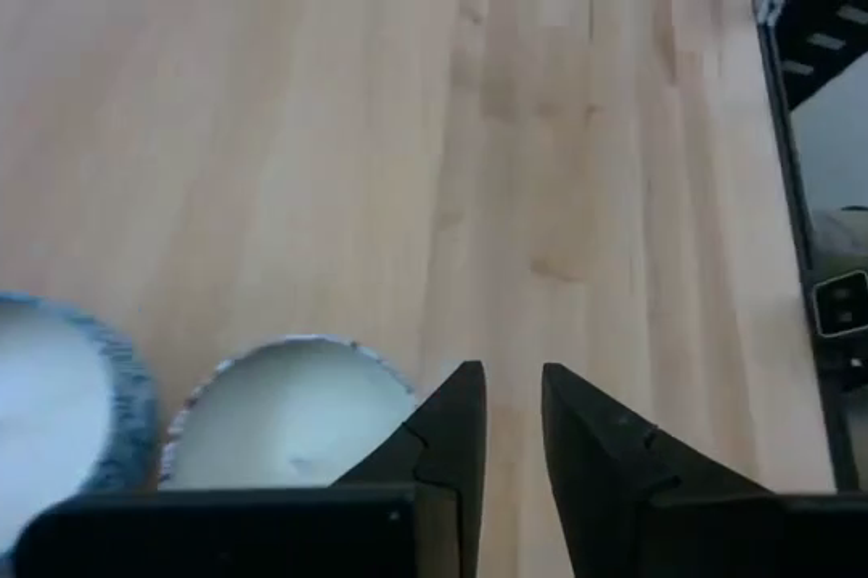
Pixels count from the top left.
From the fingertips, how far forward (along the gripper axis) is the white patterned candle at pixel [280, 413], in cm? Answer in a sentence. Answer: The approach depth from the fingertips to the white patterned candle at pixel [280, 413] is about 3.2 centimeters.
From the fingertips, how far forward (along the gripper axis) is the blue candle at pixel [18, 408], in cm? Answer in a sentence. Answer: The approach depth from the fingertips to the blue candle at pixel [18, 408] is about 1.9 centimeters.
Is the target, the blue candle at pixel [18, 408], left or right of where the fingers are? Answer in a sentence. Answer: In this image, the blue candle at pixel [18, 408] sits on the gripper's left.
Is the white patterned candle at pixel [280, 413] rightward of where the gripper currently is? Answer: nope
